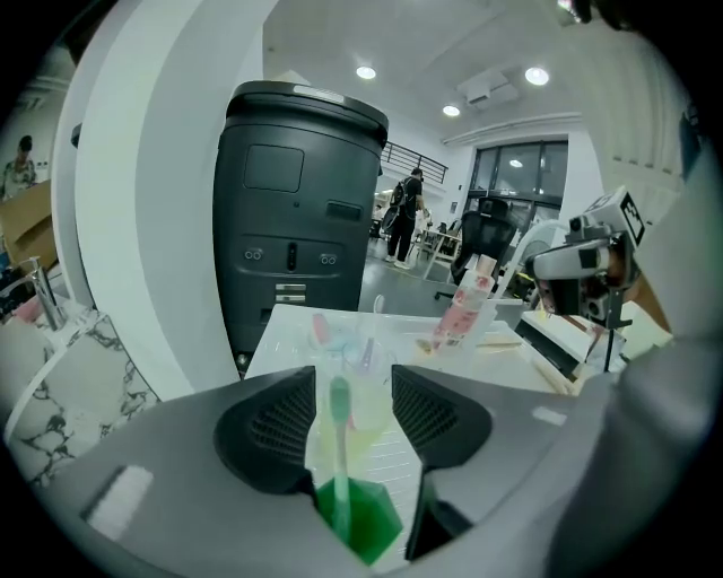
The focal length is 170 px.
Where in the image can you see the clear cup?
(348, 349)

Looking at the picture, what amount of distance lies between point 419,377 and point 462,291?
0.932 feet

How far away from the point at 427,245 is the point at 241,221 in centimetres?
350.8

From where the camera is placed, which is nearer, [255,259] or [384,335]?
[384,335]

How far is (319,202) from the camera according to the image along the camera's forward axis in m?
0.46

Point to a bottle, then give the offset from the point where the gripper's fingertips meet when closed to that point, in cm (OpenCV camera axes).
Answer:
[461,314], offset (19.8, 0.2, 19.4)

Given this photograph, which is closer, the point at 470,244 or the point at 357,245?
the point at 357,245

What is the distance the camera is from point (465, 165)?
4.71 m

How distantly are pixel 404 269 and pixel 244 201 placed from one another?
2.71m

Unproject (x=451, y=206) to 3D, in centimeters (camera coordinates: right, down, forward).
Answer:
(352.8, -302.4, 557.2)

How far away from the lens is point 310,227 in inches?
19.12

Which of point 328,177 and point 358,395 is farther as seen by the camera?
point 328,177

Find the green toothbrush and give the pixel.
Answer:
[338,435]

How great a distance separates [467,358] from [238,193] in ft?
2.31

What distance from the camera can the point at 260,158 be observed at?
1.175 ft

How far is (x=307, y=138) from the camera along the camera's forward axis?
1.222 ft

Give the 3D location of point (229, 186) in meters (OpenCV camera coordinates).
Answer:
(-0.349, -0.274, 0.363)

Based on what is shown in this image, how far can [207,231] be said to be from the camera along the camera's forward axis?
32.2cm

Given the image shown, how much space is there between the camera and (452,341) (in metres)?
0.33

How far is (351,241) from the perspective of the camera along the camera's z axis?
55.9cm
